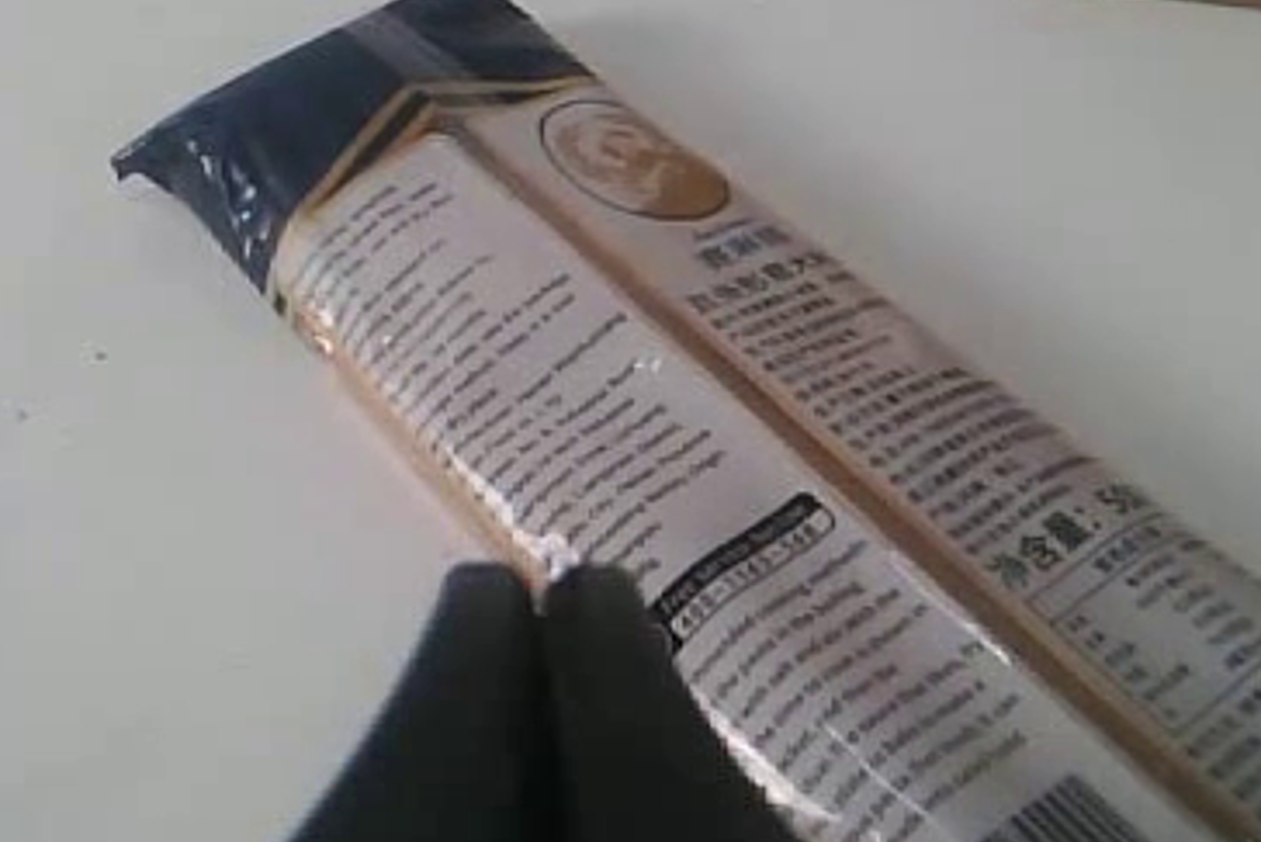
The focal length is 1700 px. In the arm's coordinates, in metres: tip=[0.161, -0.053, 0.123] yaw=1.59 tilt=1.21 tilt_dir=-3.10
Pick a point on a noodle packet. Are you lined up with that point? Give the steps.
Noodle packet: pixel (801, 486)
Where the gripper would land if lowered vertically: below the picture
Offset right in the picture ≈ 0.037 m
Offset up in the picture ≈ 0.107 m
Picture right, in the arm's axes = (cos(yaw), sin(yaw)) = (cos(1.59), sin(1.59)) = (-0.019, 1.000)
Picture up, in the arm's axes = (-sin(yaw), cos(yaw)) = (-1.000, -0.019)
Move = offset right × picture right + offset up × picture up = 0.037 × (-0.019, 1.000) + 0.107 × (-1.000, -0.019) = (-0.108, 0.035) m
New position = tip + move = (0.161, -0.053) + (-0.108, 0.035) = (0.053, -0.018) m
Length of the move = √((-0.108)² + 0.035²) = 0.114 m
Lined up (within 0.02 m)? 0.114 ≥ 0.02, so no
